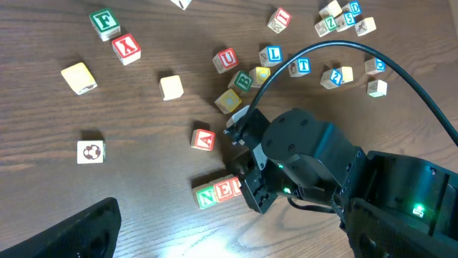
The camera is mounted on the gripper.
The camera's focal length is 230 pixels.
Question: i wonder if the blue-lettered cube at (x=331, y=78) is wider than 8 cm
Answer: no

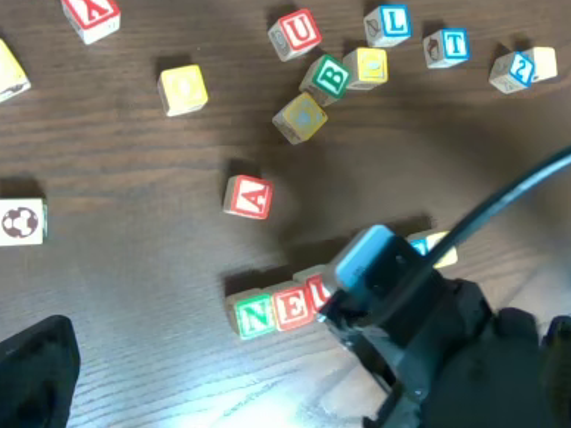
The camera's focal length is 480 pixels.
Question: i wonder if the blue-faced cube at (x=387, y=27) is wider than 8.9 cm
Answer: no

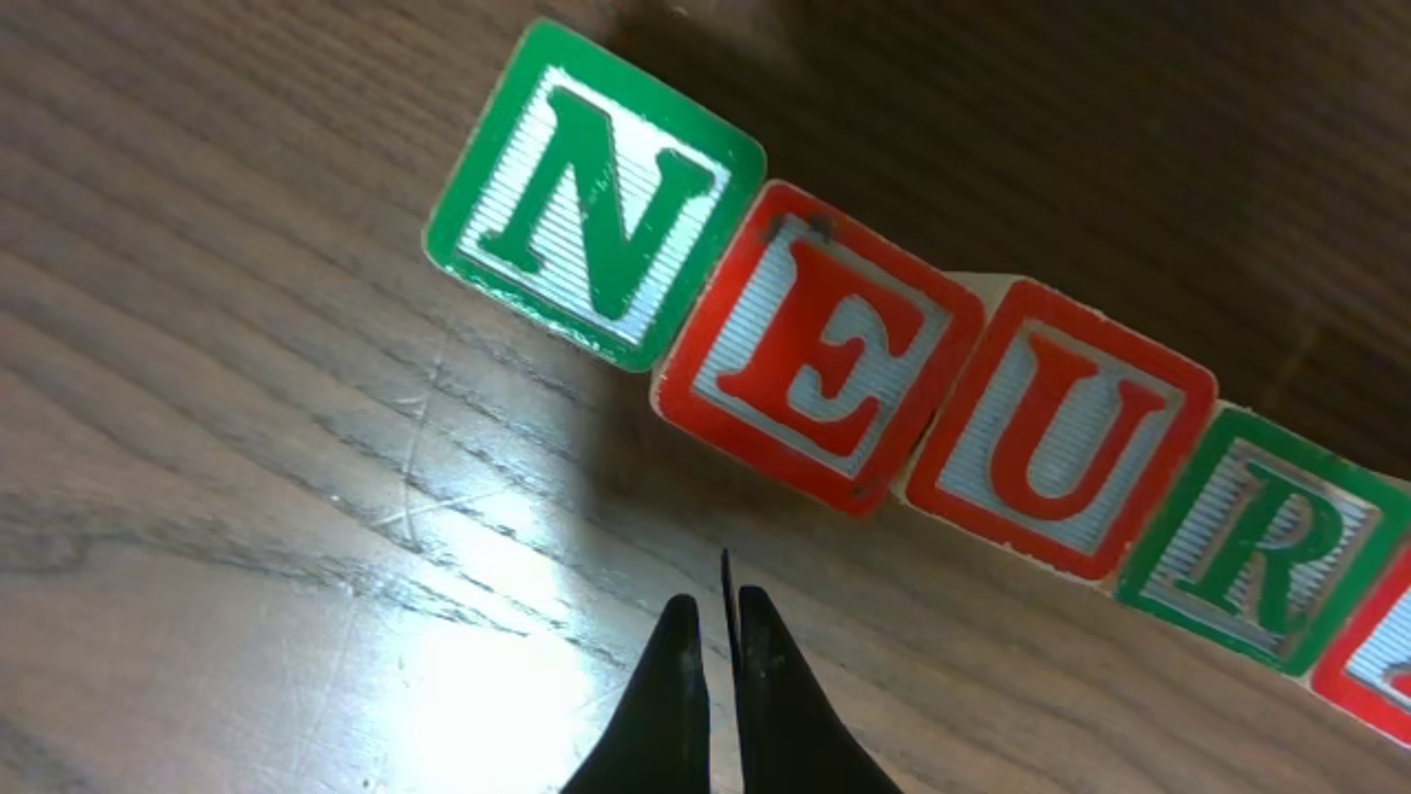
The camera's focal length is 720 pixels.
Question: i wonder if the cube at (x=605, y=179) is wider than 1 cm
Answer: yes

